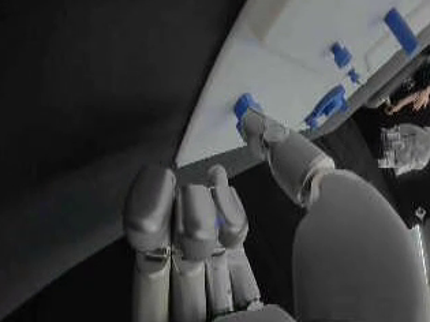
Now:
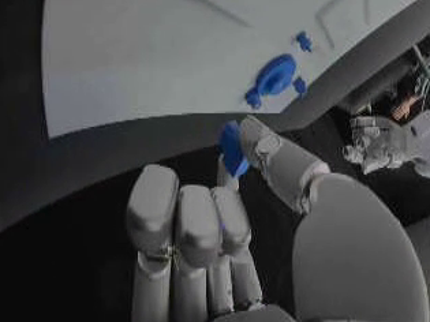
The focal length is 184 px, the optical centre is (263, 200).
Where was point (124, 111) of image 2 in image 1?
[230, 144]
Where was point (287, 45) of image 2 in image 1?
[340, 79]
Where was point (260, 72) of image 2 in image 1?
[319, 102]
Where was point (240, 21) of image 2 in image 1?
[320, 72]
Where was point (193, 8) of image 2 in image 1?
[298, 71]
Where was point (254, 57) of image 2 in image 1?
[319, 93]
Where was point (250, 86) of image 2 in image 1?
[309, 112]
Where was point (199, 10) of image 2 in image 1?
[302, 71]
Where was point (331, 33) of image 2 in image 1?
[372, 64]
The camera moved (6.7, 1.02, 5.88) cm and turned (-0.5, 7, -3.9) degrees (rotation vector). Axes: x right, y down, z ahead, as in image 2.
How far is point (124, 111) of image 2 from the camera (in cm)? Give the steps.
Same point in image 1: (230, 144)
Lens distortion: too large to triangulate
Depth ≈ 12.9 cm
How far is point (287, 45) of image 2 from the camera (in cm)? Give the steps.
Same point in image 1: (340, 79)
Lens distortion: too large to triangulate
Depth ≈ 19.2 cm
